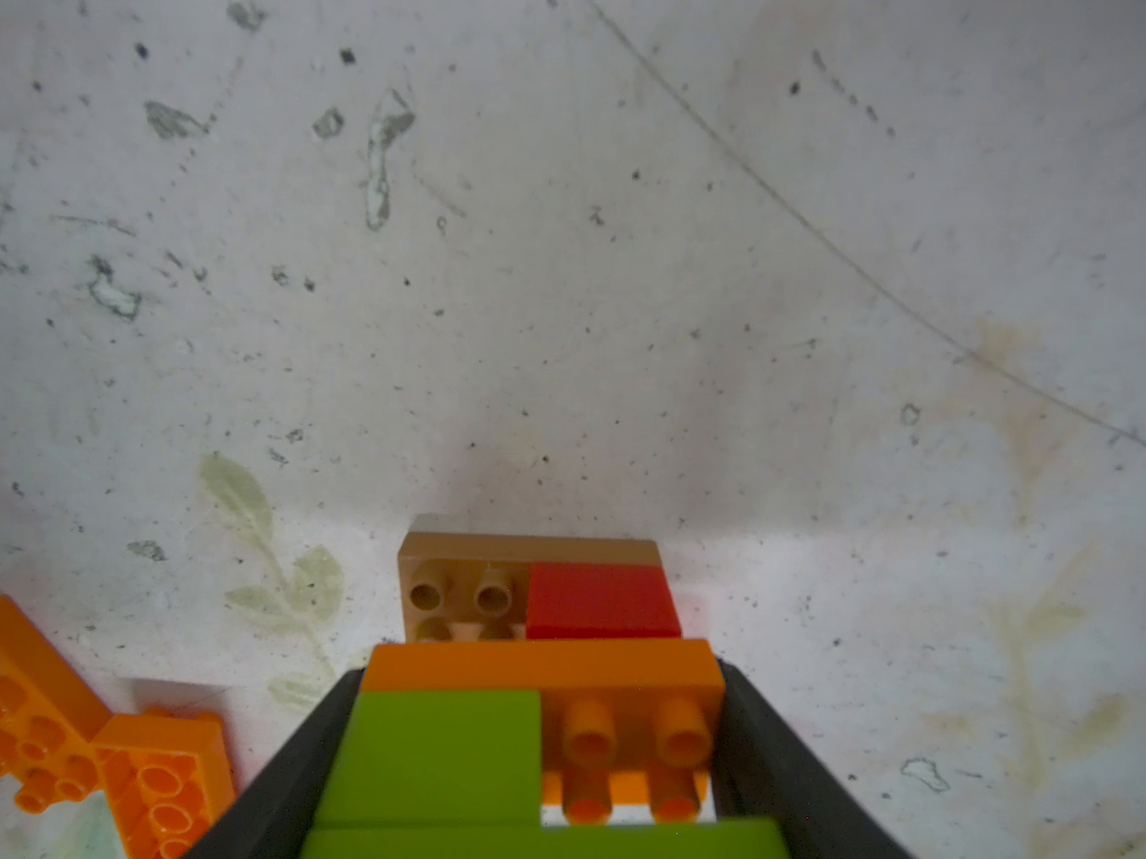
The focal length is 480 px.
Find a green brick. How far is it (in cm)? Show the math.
Position in the image: (438, 759)
Edge pixels: (335, 760), (540, 757)
Size in pixels = sqrt((540 - 335)^2 + (760 - 757)^2) = 205 px
True size ≈ 3.1 cm
Distance = focal length * true size / size in pixels = 480 * 3.1 / 205 = 7.3 cm
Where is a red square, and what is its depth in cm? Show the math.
Position in the image: (586, 600)
Edge pixels: (527, 600), (672, 600)
Size in pixels = 672 - 527 = 145 px
True size ≈ 3.2 cm
Distance = focal length * true size / size in pixels = 480 * 3.2 / 145 = 10.6 cm
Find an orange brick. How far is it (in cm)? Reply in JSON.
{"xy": [162, 756], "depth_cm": 14.1}
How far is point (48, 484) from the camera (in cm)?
12.3
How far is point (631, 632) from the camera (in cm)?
9.8
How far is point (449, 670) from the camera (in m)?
0.086
